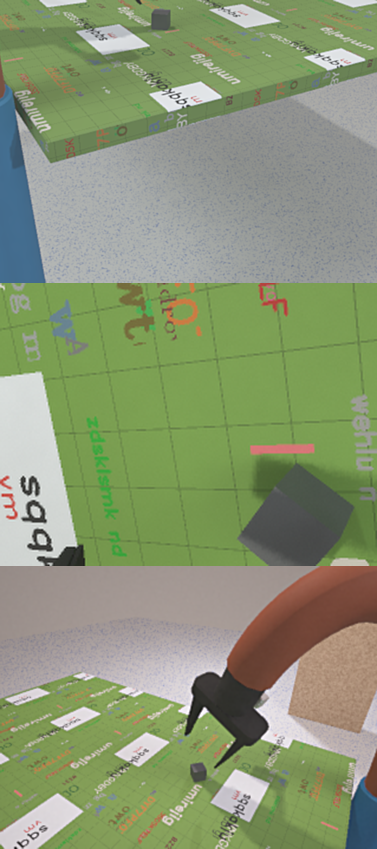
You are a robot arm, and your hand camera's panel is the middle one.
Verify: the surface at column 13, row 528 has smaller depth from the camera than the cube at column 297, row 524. No.
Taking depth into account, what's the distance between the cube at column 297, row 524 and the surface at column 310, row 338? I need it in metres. 0.068 metres.
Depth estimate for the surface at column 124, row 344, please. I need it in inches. 8.5 inches.
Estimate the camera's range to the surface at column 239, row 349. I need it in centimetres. 19.0 centimetres.
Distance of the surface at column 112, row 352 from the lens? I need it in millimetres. 219 millimetres.
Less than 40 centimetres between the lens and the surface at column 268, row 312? Yes.
